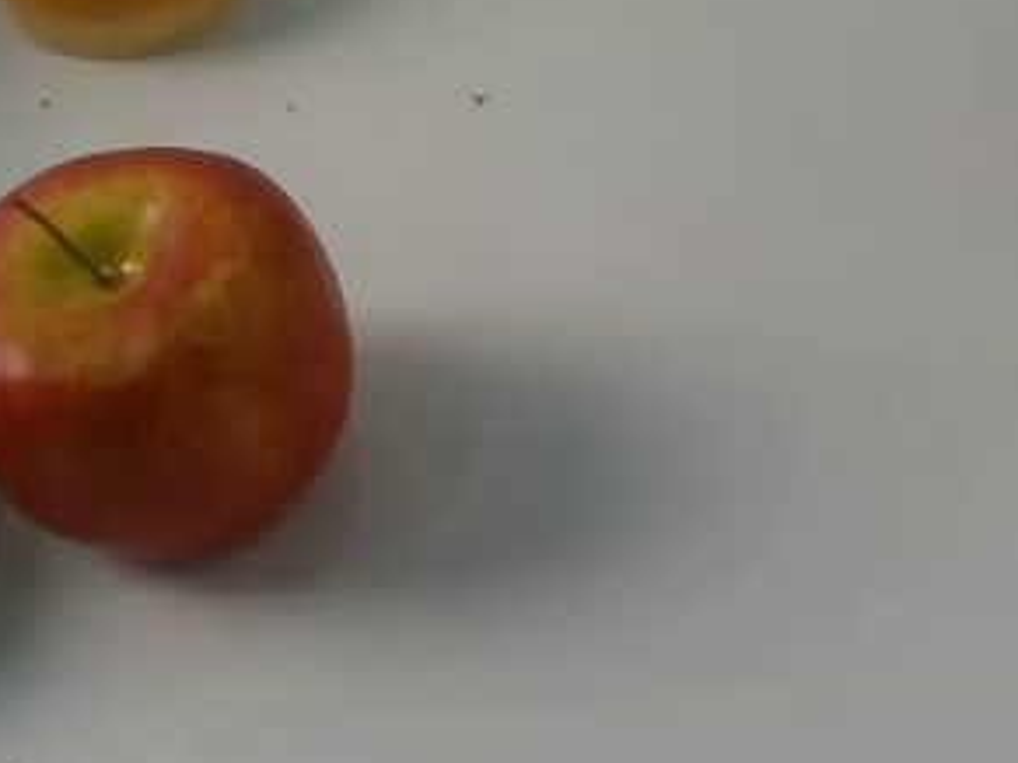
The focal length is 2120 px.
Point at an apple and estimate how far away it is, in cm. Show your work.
Location: (148, 358)
Endpoints: (53, 168), (241, 544)
Size in pixels = √((241 − 53)² + (544 − 168)²) = 420 px
Actual size ≈ 8.3 cm
Depth = focal length × actual size ÷ size in pixels = 2120 × 8.3 ÷ 420 = 41.9 cm
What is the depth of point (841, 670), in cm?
42.1
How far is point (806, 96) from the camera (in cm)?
52.6
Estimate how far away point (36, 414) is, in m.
0.399
